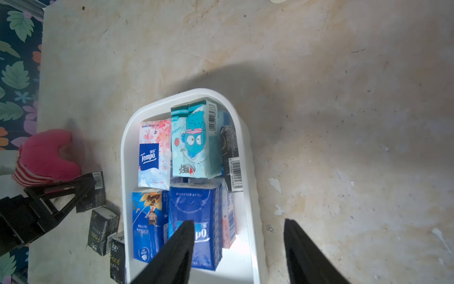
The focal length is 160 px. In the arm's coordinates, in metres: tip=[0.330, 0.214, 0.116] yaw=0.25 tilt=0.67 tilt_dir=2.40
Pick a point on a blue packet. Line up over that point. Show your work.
Blue packet: pixel (150, 203)
Going straight down, the gripper lands at: (252, 208)
Gap right in the image ≈ -0.116 m
Gap up in the image ≈ -0.011 m (measured in the arm's xy plane; from this camera angle, the point appears above the landing spot)
Image right, in the arm's axes = (cos(yaw), sin(yaw)) = (cos(0.25), sin(0.25)) = (0.969, 0.247)
Image up, in the arm's axes = (-sin(yaw), cos(yaw)) = (-0.247, 0.969)
Move = gap right * image right + gap up * image up = -0.116 * (0.969, 0.247) + (-0.011) * (-0.247, 0.969) = (-0.110, -0.039) m
Goal = tip + move = (0.330, 0.214) + (-0.110, -0.039) = (0.220, 0.175) m
Distance to move = sqrt((-0.110)^2 + (-0.039)^2) = 0.117 m
Lined up before moving (within 0.02 m)? 0.117 >= 0.02, so no
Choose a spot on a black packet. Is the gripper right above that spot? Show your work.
Black packet: pixel (104, 220)
Going straight down, the gripper lands at: (252, 208)
Gap right in the image ≈ -0.270 m
Gap up in the image ≈ -0.067 m
Image right, in the arm's axes = (cos(yaw), sin(yaw)) = (cos(0.25), sin(0.25)) = (0.969, 0.247)
Image up, in the arm's axes = (-sin(yaw), cos(yaw)) = (-0.247, 0.969)
Move = gap right * image right + gap up * image up = -0.270 * (0.969, 0.247) + (-0.067) * (-0.247, 0.969) = (-0.245, -0.132) m
Goal = tip + move = (0.330, 0.214) + (-0.245, -0.132) = (0.085, 0.082) m
Distance to move = sqrt((-0.245)^2 + (-0.132)^2) = 0.278 m
Lined up (within 0.02 m)? 0.278 >= 0.02, so no
